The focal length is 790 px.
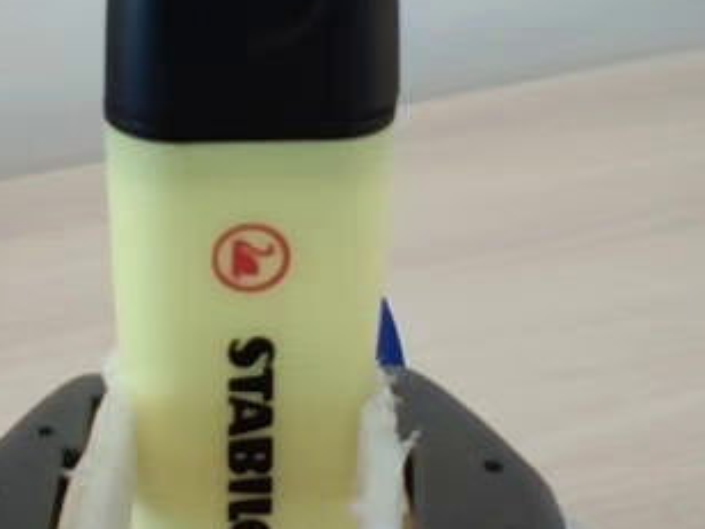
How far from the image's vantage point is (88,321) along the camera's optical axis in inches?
18.49

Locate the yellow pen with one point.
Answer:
[243, 420]

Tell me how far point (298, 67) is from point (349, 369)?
41 millimetres

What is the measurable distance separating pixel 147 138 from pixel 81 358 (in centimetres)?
38.5

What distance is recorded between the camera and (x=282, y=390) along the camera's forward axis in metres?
0.11

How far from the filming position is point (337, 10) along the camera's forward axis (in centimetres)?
9.3

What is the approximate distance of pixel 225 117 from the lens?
93 millimetres

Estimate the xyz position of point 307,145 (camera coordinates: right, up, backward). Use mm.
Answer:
(-5, 14, -96)

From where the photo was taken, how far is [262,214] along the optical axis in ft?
0.32

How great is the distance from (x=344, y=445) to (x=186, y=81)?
5.6cm

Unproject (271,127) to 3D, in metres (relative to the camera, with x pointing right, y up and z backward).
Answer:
(-0.009, 0.016, -0.094)

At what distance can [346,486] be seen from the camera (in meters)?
0.12

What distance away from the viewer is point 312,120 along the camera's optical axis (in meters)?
0.10

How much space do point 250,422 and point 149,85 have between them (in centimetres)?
4.8

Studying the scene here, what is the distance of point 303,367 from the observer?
0.11m
